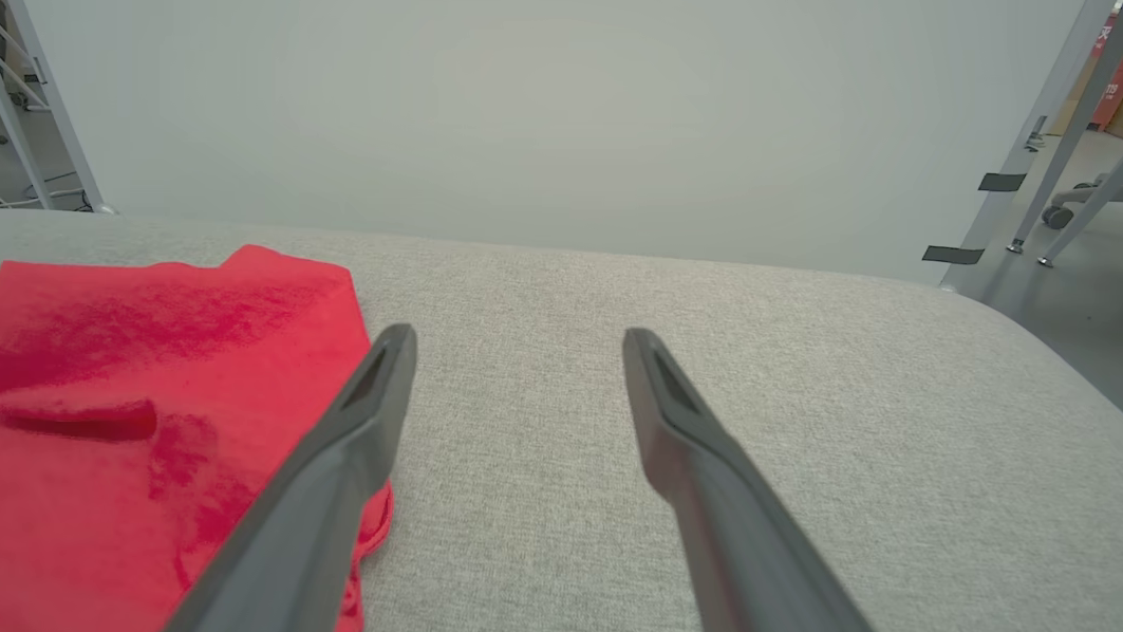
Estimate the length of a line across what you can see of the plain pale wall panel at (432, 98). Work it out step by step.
Physical size ~ 117.6 cm
Edge pixels: (64, 98), (1035, 98)
Size in the image = 1035 - 64 = 971 px
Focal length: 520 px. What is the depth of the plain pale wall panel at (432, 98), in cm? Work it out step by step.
Distance from the camera = focal length * physical size / size in the image = 520 * 117.6 / 971 = 63.0 cm
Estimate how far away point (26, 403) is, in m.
0.234
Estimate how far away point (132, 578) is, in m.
0.185
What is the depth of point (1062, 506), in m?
0.229
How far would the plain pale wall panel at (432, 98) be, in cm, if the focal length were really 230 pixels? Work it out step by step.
Distance from the camera = focal length * physical size / size in the image = 230 * 117.6 / 971 = 27.9 cm
